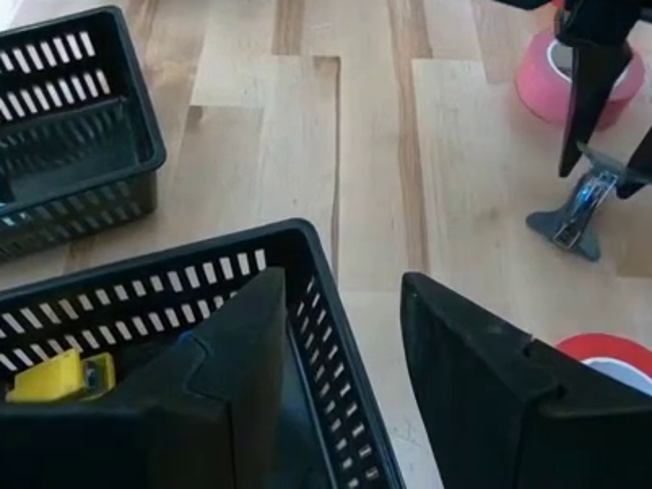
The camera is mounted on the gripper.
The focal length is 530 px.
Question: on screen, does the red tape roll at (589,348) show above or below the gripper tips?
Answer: Below

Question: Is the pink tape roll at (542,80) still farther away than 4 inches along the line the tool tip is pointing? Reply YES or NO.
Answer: YES

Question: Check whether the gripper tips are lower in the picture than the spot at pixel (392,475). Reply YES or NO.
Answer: NO

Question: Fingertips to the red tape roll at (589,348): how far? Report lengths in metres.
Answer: Roughly 0.154 metres

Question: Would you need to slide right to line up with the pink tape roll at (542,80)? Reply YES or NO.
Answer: YES

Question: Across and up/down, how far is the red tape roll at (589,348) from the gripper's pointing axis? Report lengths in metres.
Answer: 0.108 metres right, 0.072 metres down

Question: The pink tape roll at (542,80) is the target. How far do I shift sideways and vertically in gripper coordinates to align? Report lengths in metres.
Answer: 0.125 metres right, 0.020 metres up

